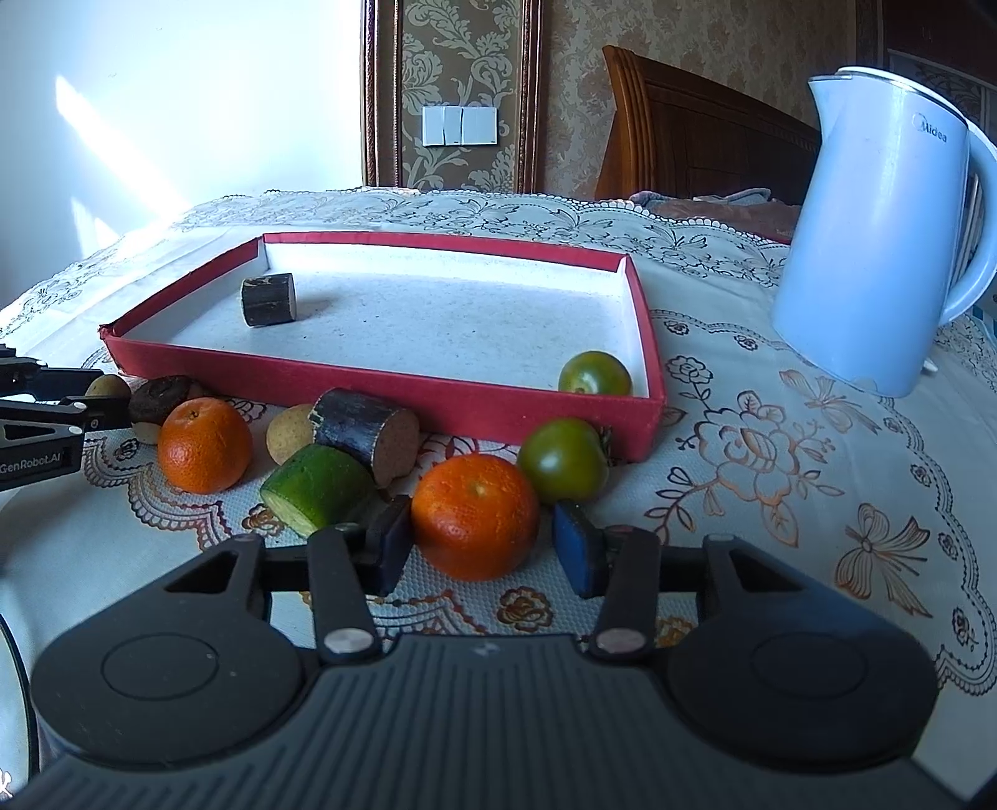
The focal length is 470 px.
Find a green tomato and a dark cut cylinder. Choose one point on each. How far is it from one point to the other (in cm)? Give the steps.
Green tomato: at (594, 372), depth ≈ 20.1 cm
Dark cut cylinder: at (270, 300), depth ≈ 27.7 cm
Gap in the image plane ≈ 19.5 cm
Depth gap = 27.7 − 20.1 = 7.6 cm
Total distance = √(gap in the image plane² + depth gap²) = √(19.5² + 7.6²) = 20.9 cm
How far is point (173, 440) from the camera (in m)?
0.159
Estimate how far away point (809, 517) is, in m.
0.166
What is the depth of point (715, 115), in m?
1.122
